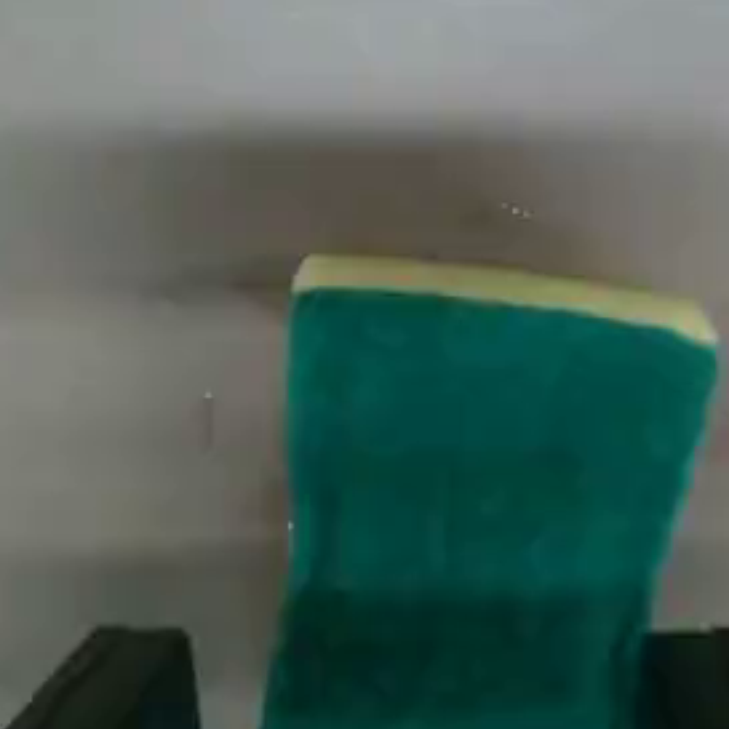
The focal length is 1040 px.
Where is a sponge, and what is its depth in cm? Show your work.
Pixel: (495, 423)
Opposite edges: (293, 551), (651, 586)
Size in the image = sqrt((651 - 293)^2 + (586 - 551)^2) = 360 px
Real size ≈ 5.9 cm
Distance from the camera = focal length * real size / size in the image = 1040 * 5.9 / 360 = 17.0 cm
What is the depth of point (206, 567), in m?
0.20
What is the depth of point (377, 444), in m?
0.16
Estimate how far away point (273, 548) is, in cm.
19.6
